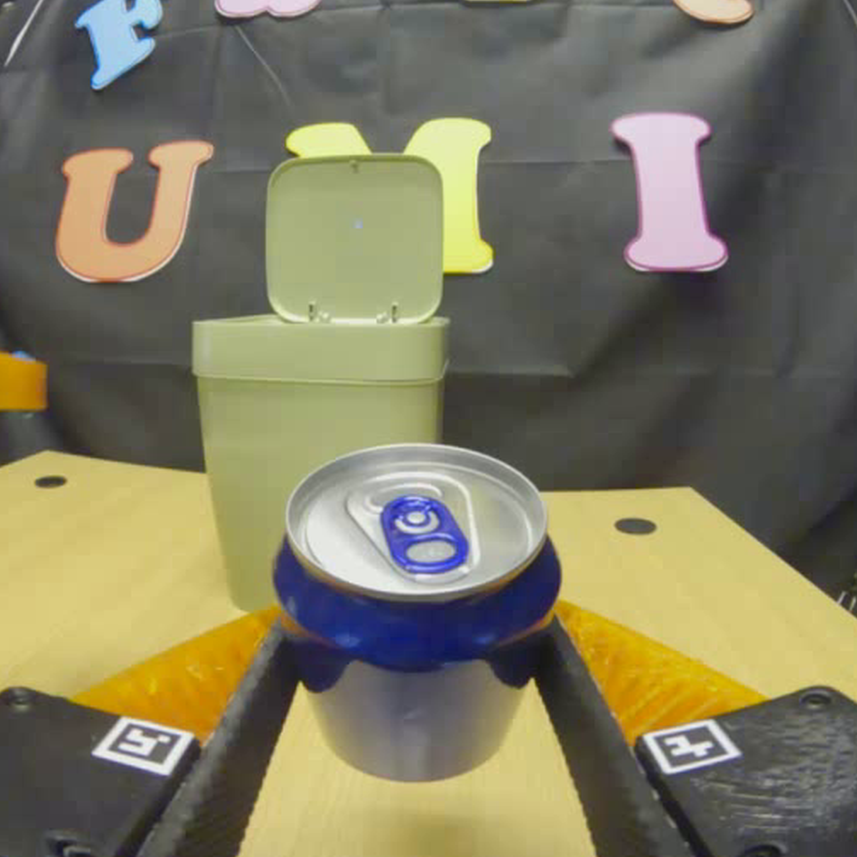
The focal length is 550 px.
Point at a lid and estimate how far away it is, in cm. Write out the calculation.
Pixel: (353, 203)
Endpoints: (266, 239), (442, 239)
Span in the image = 442 − 266 = 176 px
Physical span ≈ 18.9 cm
Depth = focal length × physical span / span in the image = 550 × 18.9 / 176 = 59.1 cm
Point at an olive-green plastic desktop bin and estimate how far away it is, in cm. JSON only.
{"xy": [322, 370], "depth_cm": 38.6}
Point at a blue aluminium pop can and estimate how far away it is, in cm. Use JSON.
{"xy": [413, 566], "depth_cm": 9.7}
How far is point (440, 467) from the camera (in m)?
0.12
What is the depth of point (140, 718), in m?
0.07
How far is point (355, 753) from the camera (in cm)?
11.5
